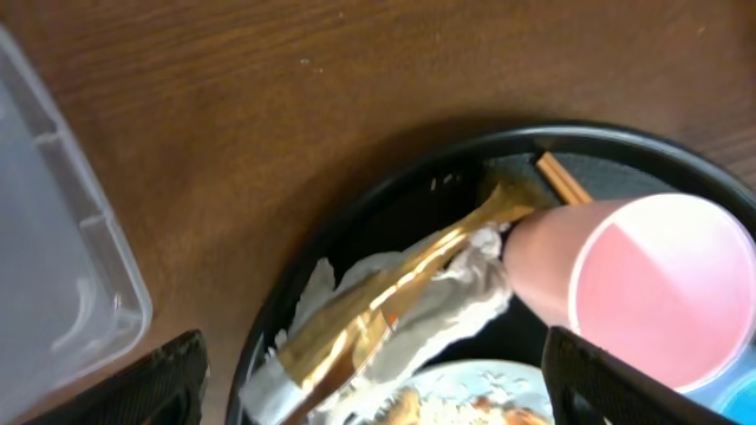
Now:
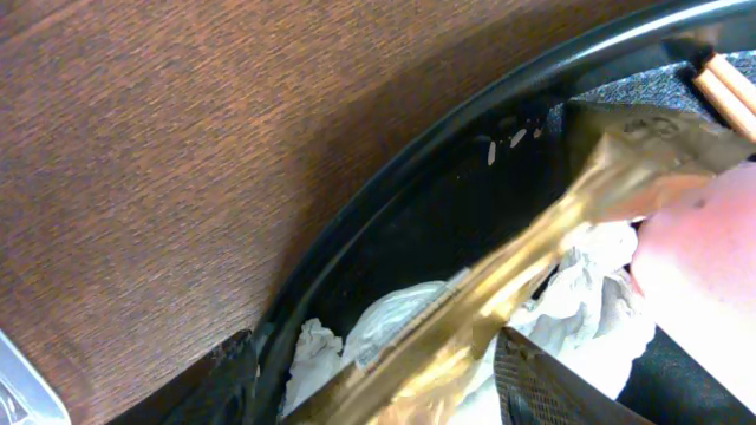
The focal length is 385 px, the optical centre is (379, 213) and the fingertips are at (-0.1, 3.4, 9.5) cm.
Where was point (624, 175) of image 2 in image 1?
[503, 203]
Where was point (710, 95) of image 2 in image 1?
[544, 172]
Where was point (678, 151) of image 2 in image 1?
[524, 198]
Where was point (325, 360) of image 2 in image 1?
[323, 292]
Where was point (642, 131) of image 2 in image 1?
[512, 186]
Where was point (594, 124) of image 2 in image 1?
[493, 178]
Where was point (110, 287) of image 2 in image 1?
[199, 232]
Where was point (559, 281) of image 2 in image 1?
[460, 260]
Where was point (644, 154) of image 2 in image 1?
[511, 196]
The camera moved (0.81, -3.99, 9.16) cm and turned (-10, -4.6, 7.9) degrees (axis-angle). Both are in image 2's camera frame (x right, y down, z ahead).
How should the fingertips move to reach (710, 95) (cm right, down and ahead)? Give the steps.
In image 1: (544, 172)
Lens distortion: small
With the camera's turn undone = (544, 172) rotated by (10, 4.6, -7.9) degrees = (577, 72)
Parallax in x = 577 - 710 = -133 px
Pixels from centre = 577 - 379 = 198 px
Depth = (focal length * move right - pixels from centre * move ahead) / parallax = (385 * 0.81 - 198 * 9.16) / (-133) = (311.85 - 1813.68) / (-133) = -1501.83 / (-133) = 11.3 cm
Right of the camera: about 9.9 cm
Down from the camera: about -3.5 cm
Offset = (right, down, depth) - fingertips = (9.9, -3.5, 11.3) - (-0.1, 3.4, 9.5) = (10.0, -6.9, 1.8) cm
Would the fingertips close on that exact spot? no
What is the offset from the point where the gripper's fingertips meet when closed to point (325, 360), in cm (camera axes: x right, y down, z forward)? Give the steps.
In image 1: (323, 292)
Lens distortion: small
With the camera's turn undone = (323, 292) rotated by (10, 4.6, -7.9) degrees = (362, 228)
Parallax in y = 228 - 360 = -132 px
Pixels from centre = 228 - 213 = 15 px
Depth = (focal length * move down - pixels from centre * move ahead) / parallax = (385 * (-3.99) - 15 * 9.16) / (-132) = (-1536.15 - 137.4) / (-132) = -1673.55 / (-132) = 12.7 cm
Right of the camera = (x - centre x) * depth / focal length = (325 - 379) * 12.7 / 385 = -1.8 cm
Down from the camera = (y - centre y) * depth / focal length = (360 - 213) * 12.7 / 385 = 4.8 cm
Offset = (right, down, depth) - fingertips = (-1.8, 4.8, 12.7) - (-0.1, 3.4, 9.5) = (-1.7, 1.4, 3.2) cm
Would the fingertips close on that exact spot? no
